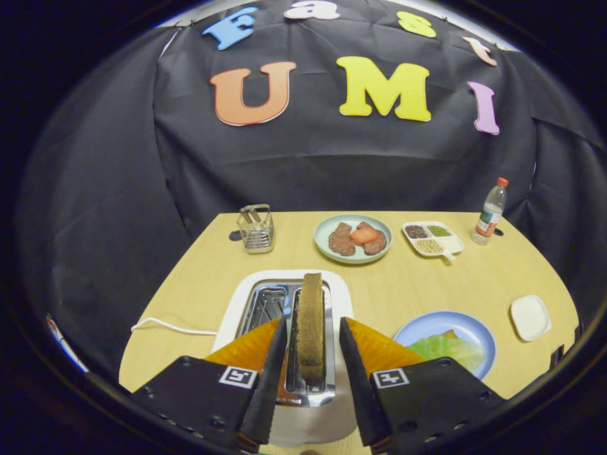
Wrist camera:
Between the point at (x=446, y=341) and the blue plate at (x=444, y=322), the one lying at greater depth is the blue plate at (x=444, y=322).
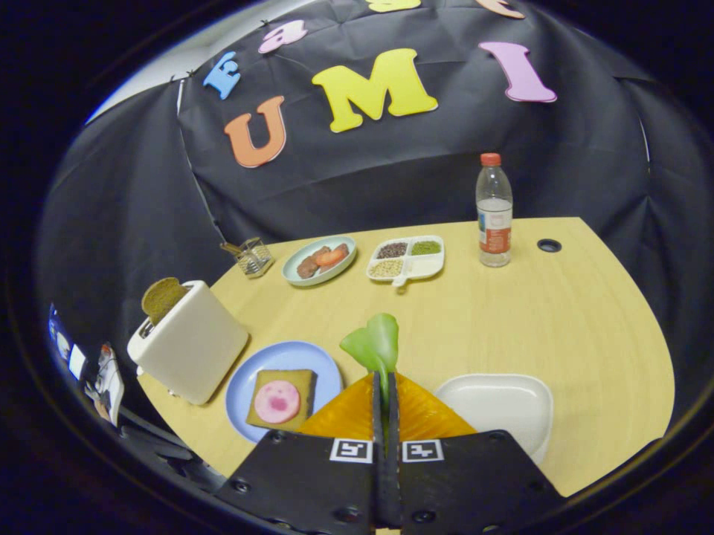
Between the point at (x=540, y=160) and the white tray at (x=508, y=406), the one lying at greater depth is the point at (x=540, y=160).
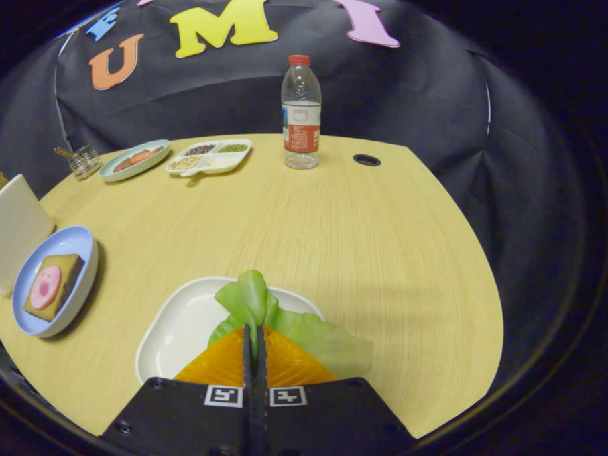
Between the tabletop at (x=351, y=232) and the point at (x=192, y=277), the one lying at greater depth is the tabletop at (x=351, y=232).
